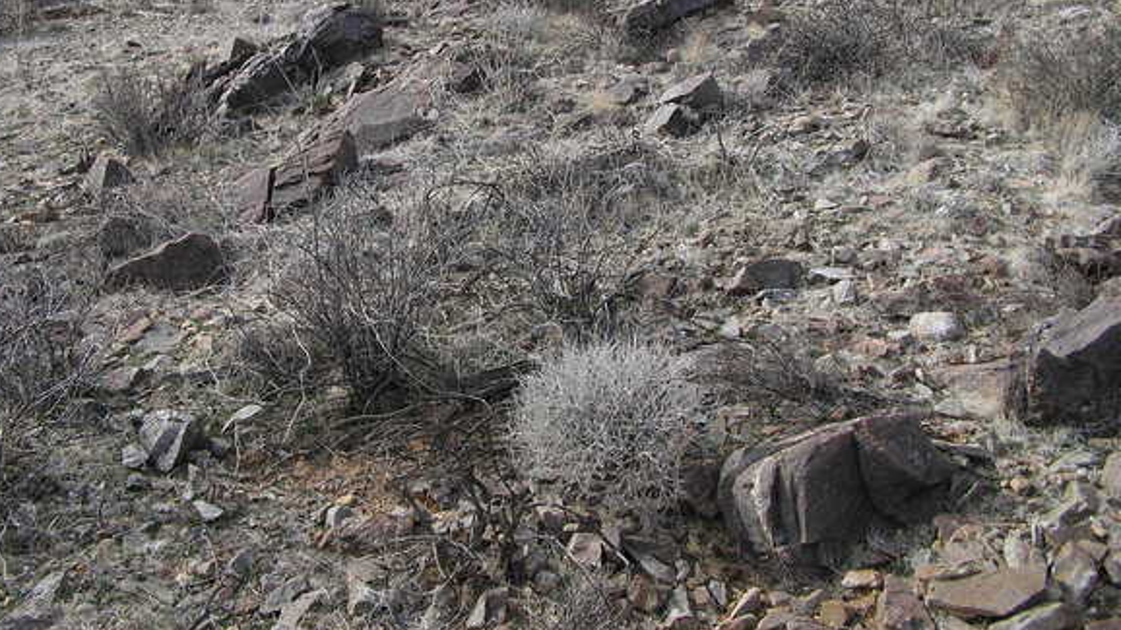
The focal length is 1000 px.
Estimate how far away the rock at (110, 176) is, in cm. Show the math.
Edge pixels: (80, 186), (128, 165)
Real size ~ 31.9 cm
Size in pixels = sqrt((128 - 80)**2 + (186 - 165)**2) = 52 px
Depth = focal length * real size / size in pixels = 1000 * 31.9 / 52 = 613.5 cm
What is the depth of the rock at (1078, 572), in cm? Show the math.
Edge pixels: (1076, 541), (1076, 604)
Real size ~ 14.8 cm
Size in pixels = 604 - 541 = 63 px
Depth = focal length * real size / size in pixels = 1000 * 14.8 / 63 = 234.9 cm
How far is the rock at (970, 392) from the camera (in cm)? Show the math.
Edge pixels: (941, 375), (1014, 375)
Real size ~ 22.5 cm
Size in pixels = 1014 - 941 = 73 px
Depth = focal length * real size / size in pixels = 1000 * 22.5 / 73 = 308.2 cm
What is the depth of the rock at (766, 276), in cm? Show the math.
Edge pixels: (730, 281), (804, 271)
Real size ~ 29.6 cm
Size in pixels = sqrt((804 - 730)**2 + (281 - 271)**2) = 75 px
Depth = focal length * real size / size in pixels = 1000 * 29.6 / 75 = 394.7 cm
